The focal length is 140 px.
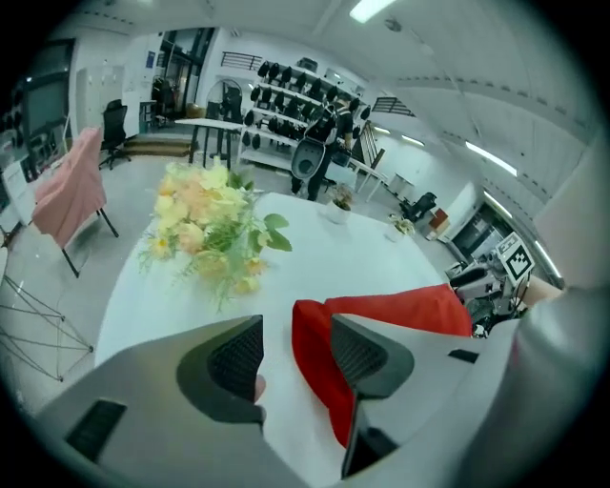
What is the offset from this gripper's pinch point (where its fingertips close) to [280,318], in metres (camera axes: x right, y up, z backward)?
(-0.033, -0.034, -0.046)

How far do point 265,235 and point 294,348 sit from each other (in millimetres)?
131

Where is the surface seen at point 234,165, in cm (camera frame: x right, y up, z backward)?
(-120.6, 142.1, -225.9)

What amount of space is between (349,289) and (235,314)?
0.172m

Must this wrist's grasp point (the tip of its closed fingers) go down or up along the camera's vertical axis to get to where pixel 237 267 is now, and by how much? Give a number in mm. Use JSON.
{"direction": "up", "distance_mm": 29}

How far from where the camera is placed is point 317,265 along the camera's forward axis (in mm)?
235

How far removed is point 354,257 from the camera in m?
0.287

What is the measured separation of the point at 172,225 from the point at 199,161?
2.782 m

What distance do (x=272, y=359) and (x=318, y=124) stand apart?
6.053 feet

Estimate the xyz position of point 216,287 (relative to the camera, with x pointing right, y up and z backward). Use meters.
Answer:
(-0.100, -0.051, -0.150)

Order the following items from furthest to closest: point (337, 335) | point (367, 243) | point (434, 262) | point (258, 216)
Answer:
point (434, 262) → point (367, 243) → point (258, 216) → point (337, 335)

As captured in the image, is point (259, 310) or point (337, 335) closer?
point (337, 335)

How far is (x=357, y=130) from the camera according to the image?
212.1 cm

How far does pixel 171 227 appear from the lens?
13.6cm

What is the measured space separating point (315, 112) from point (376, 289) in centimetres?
183.2

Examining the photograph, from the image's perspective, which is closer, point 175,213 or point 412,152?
point 175,213

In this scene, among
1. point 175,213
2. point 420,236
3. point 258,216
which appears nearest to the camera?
point 175,213

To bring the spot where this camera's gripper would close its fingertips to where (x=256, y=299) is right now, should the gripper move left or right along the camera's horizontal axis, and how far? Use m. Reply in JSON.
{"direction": "left", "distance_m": 0.062}

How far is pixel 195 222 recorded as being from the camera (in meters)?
0.140

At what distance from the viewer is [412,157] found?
168.27 inches

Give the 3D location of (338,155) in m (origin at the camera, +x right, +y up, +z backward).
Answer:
(0.552, 1.326, -1.919)

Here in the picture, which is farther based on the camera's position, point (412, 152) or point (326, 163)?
point (412, 152)

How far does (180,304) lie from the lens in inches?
4.74

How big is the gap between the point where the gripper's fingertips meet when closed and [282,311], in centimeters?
6.8

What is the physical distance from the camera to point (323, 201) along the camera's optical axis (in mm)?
2392

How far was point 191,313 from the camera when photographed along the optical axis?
4.74 inches
